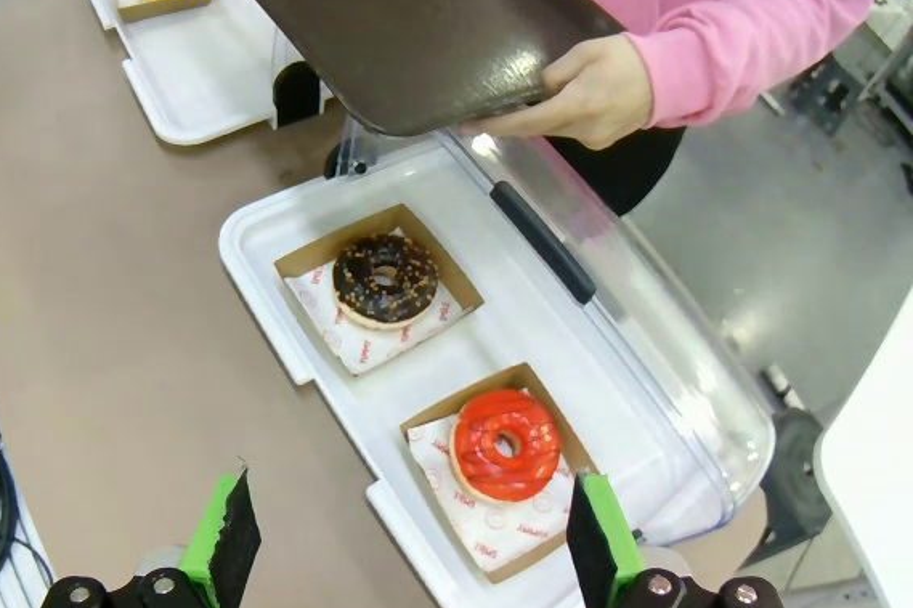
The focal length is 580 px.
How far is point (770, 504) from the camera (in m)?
1.096
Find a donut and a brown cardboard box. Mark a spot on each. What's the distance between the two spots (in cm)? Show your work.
Donut: at (501, 417), depth ≈ 45.6 cm
Brown cardboard box: at (519, 377), depth ≈ 48.7 cm
Gap across the image ≈ 3.6 cm
Depth gap = 48.7 − 45.6 = 3.1 cm
Distance = √(gap across the image² + depth gap²) = √(3.6² + 3.1²) = 4.8 cm
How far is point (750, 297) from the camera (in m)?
1.840
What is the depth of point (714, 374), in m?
0.500
